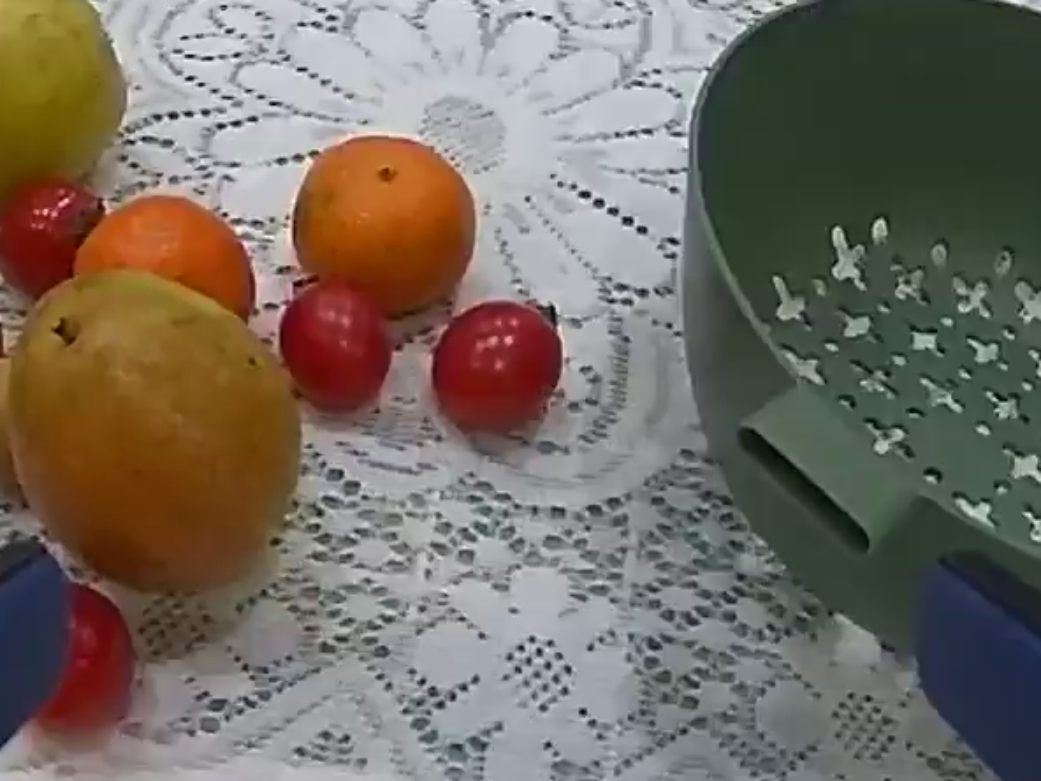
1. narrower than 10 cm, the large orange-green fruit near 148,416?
yes
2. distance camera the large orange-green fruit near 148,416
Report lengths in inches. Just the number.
9.5
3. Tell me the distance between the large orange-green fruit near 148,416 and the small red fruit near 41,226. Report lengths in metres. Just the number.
0.101
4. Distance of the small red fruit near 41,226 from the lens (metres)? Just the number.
0.320
